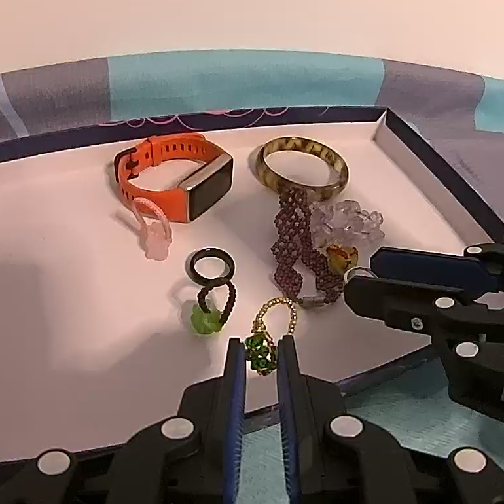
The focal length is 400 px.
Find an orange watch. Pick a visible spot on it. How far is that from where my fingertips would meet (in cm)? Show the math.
Where the fingertips would meet: at (256, 352), depth ≈ 13.1 cm
Orange watch: at (202, 189), depth ≈ 20.9 cm
Ahead = object depth − fingertip depth = 20.9 − 13.1 = 7.8 cm
Right of the fingertips ≈ -2.9 cm
Down from the fingertips ≈ -6.5 cm
Straight-line distance = √(ahead² + right² + down²) = √(7.8² + (-2.9)² + (-6.5)²) = 10.6 cm
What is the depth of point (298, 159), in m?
0.274
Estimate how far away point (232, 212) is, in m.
0.227
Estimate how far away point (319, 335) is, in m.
0.181
